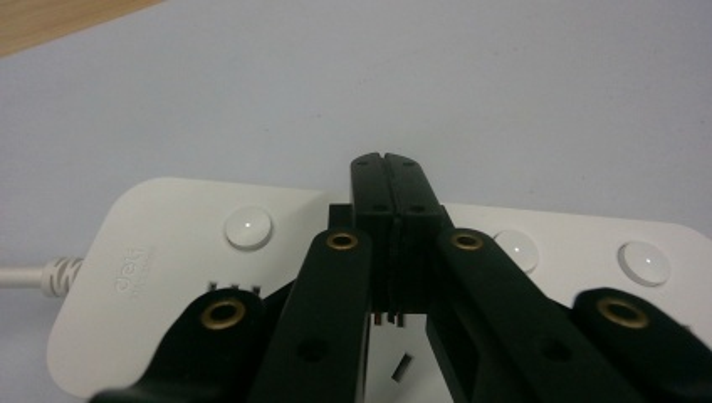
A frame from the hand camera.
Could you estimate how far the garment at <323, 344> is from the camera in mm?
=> This photo doesn't show any garment.
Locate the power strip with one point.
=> <160, 277>
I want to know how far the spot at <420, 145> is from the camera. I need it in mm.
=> Somewhere near 182 mm.
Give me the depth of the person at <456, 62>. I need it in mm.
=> The camera can't see the person from here.
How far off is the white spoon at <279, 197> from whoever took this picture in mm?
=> I can't see the white spoon here.
